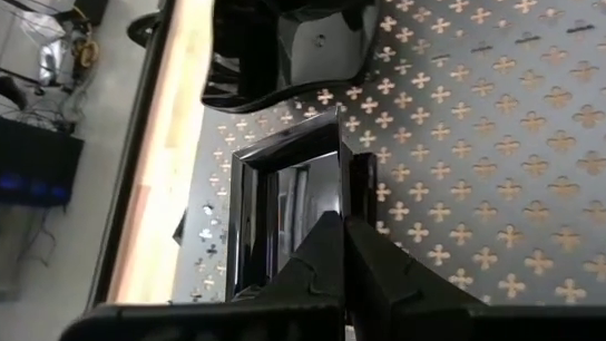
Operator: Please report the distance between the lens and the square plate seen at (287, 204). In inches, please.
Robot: 6
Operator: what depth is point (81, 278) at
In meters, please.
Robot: 2.19
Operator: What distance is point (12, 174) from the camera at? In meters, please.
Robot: 2.27
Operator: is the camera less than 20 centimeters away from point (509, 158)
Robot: yes
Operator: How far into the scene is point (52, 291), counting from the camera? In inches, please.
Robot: 92
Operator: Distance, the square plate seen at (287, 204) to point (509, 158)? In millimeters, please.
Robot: 89
